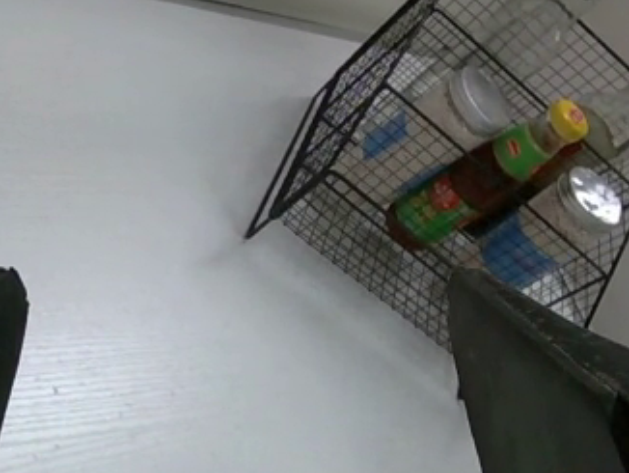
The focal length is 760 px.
**Which is nearer in depth, pixel (556, 460) or pixel (78, 410)? Tell me briefly.**
Comparing pixel (556, 460) and pixel (78, 410), the smaller distance from the camera belongs to pixel (556, 460).

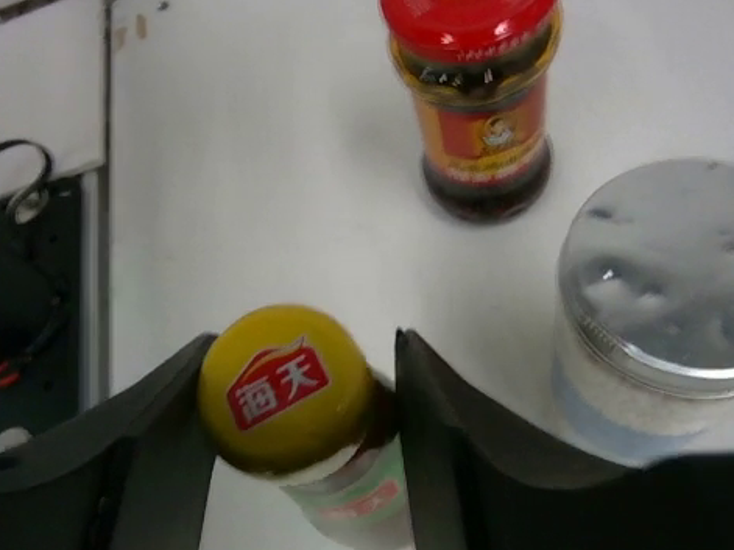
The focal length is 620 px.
**Which is nearer in depth, pixel (597, 267) or pixel (332, 8)? Tell me briefly.**
Comparing pixel (597, 267) and pixel (332, 8), the smaller distance from the camera belongs to pixel (597, 267).

